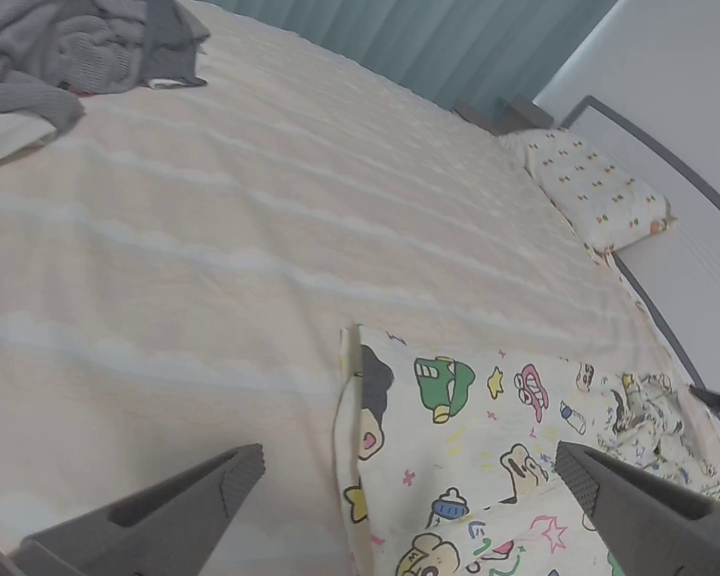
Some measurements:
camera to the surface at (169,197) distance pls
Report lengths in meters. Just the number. 0.202
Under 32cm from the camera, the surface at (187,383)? yep
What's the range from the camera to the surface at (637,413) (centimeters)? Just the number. 27.7
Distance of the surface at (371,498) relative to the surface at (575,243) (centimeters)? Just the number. 85.6
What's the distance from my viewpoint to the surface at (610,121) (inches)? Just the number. 37.8
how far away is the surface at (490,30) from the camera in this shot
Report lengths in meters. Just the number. 1.103
